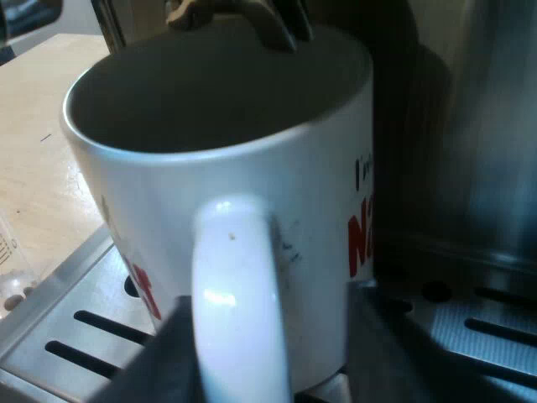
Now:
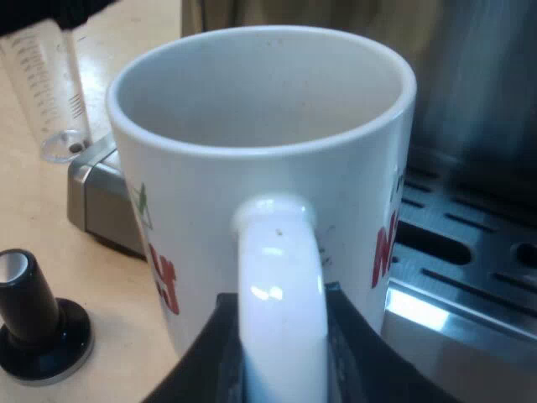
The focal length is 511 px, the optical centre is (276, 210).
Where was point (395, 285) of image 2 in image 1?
out of view
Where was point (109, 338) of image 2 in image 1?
out of view
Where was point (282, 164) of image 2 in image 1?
moved
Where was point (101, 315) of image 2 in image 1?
out of view
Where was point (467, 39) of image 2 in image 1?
out of view
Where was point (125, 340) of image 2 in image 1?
out of view
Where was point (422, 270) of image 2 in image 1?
out of view
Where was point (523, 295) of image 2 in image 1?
out of view
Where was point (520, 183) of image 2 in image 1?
out of view
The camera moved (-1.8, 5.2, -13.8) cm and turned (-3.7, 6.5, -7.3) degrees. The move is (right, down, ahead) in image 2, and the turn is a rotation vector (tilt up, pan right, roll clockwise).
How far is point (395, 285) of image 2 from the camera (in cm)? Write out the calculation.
In image 1: out of view, so can't triangulate
Estimated depth ~ 26.5 cm
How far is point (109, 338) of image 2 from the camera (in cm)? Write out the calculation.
In image 1: out of view, so can't triangulate
Estimated depth ~ 29.6 cm
